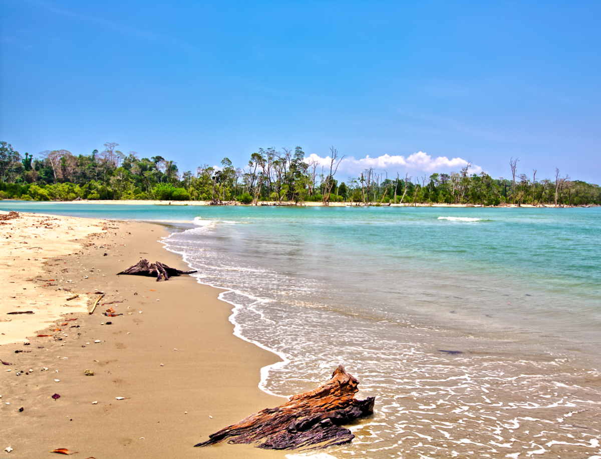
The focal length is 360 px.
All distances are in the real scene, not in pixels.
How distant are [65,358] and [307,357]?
8.89ft

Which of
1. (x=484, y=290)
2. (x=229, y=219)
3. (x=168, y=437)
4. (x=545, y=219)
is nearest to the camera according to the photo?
(x=168, y=437)

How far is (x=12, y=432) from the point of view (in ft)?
8.54

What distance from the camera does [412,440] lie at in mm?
2920

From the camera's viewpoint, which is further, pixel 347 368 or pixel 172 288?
pixel 172 288

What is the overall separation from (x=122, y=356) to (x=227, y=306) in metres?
2.76

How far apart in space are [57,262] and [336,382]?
908 cm

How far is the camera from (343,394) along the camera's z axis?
3059 mm

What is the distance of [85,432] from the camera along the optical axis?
2711 millimetres

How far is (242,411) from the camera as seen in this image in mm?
3221

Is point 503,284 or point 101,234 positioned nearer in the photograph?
point 503,284

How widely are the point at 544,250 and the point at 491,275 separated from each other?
831cm

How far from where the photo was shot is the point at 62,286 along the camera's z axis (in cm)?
692

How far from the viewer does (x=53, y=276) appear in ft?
25.2

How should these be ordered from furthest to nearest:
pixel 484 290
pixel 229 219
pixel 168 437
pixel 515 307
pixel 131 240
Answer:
pixel 229 219, pixel 131 240, pixel 484 290, pixel 515 307, pixel 168 437

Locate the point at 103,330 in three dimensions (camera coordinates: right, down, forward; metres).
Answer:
(-2.67, 1.36, 4.91)

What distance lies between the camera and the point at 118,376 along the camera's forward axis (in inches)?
144

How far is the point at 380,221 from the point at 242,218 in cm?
1553

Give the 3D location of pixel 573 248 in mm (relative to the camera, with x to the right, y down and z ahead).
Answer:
(13267, 926, 17625)

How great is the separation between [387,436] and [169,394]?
200 cm

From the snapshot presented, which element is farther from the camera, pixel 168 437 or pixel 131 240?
pixel 131 240

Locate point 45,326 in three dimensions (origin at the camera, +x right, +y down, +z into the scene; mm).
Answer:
(-3301, 1259, 4695)

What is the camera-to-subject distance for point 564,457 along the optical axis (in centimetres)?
278
